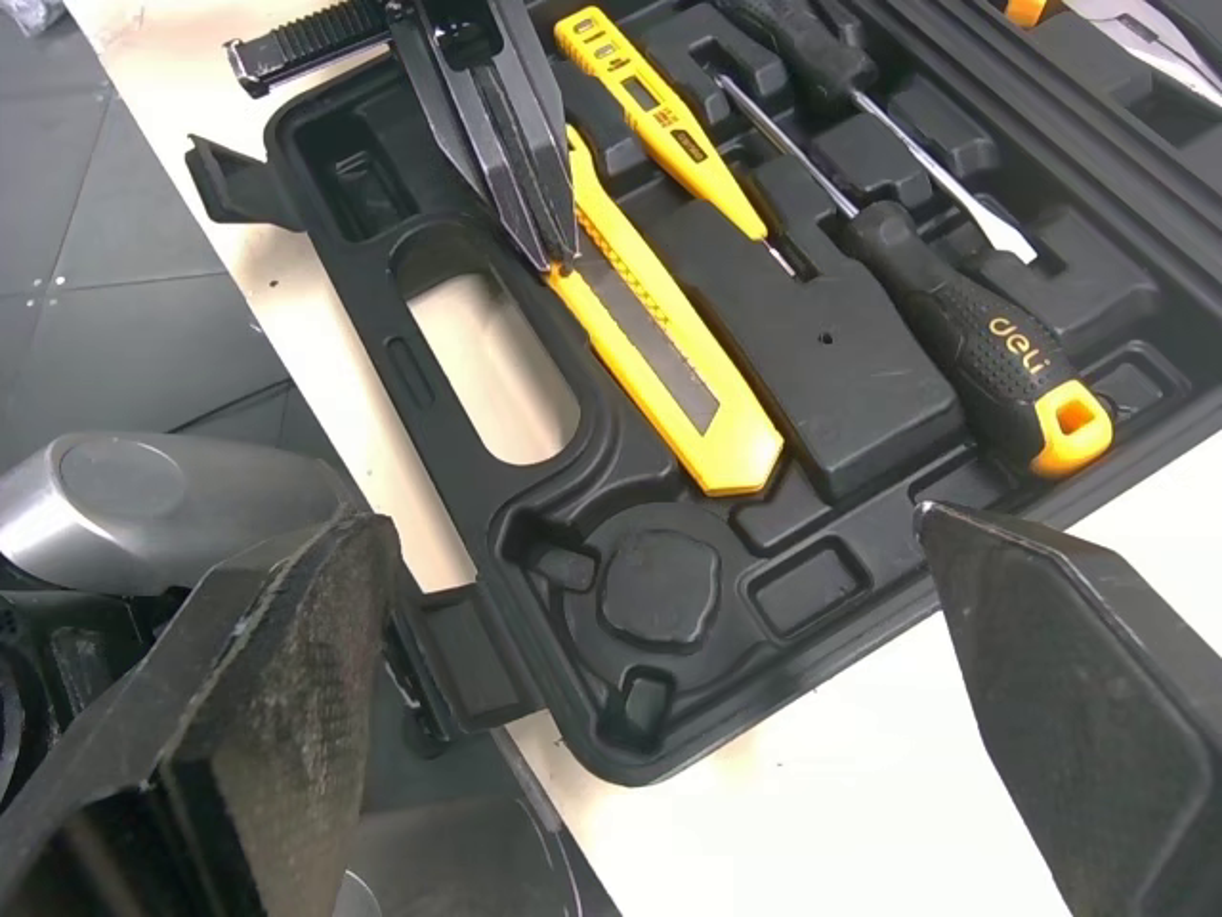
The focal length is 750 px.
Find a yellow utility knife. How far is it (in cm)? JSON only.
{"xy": [652, 339], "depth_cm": 19.6}
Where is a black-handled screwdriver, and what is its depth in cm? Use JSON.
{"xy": [1024, 396], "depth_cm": 17.2}
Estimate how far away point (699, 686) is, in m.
0.168
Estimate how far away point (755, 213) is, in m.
0.205
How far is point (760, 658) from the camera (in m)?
0.168
